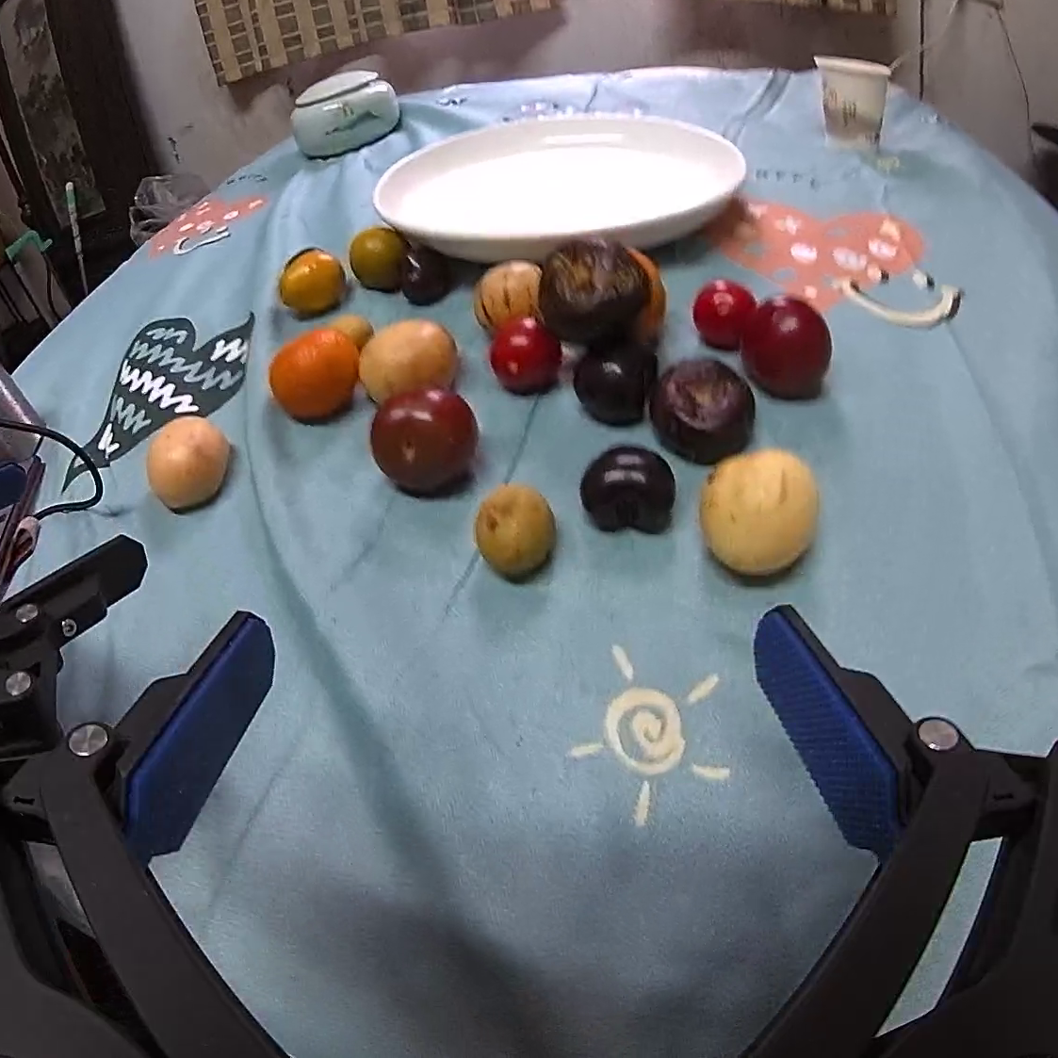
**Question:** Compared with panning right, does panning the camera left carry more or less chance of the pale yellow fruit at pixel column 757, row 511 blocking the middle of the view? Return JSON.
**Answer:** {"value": "less"}

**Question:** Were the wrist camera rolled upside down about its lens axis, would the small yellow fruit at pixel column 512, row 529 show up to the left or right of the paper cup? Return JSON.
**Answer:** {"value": "right"}

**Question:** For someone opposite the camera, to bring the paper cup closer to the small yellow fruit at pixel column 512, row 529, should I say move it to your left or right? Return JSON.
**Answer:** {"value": "right"}

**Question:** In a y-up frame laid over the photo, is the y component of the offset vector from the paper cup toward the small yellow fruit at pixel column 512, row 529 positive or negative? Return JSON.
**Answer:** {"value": "negative"}

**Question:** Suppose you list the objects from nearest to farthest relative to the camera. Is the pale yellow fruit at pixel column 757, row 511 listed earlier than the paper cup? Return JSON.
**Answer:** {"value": "yes"}

